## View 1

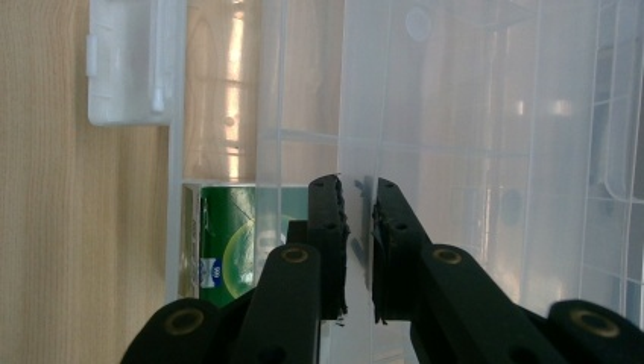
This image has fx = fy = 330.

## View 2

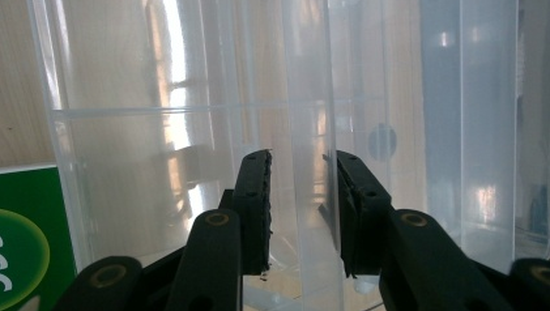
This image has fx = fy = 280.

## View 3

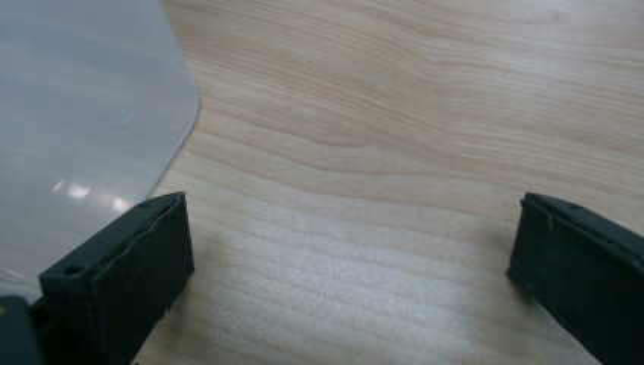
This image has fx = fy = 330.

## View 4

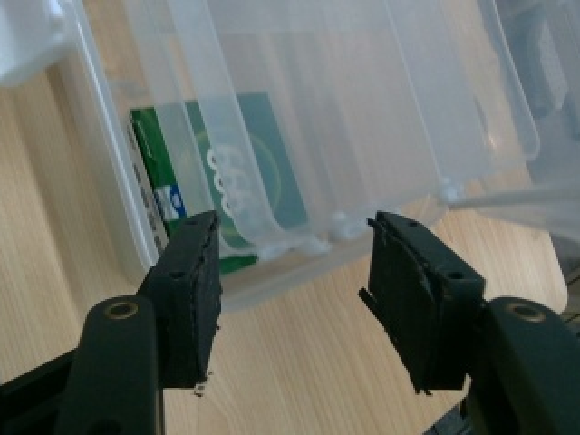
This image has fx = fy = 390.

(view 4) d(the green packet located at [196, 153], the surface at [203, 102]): 2.5 centimetres
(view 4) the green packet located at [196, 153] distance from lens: 17.6 centimetres
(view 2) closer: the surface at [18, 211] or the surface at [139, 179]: the surface at [18, 211]
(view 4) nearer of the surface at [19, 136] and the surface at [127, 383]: the surface at [127, 383]
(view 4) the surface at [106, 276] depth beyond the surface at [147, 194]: 5.4 centimetres
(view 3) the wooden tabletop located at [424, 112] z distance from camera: 12.0 centimetres
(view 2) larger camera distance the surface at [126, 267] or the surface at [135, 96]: the surface at [135, 96]
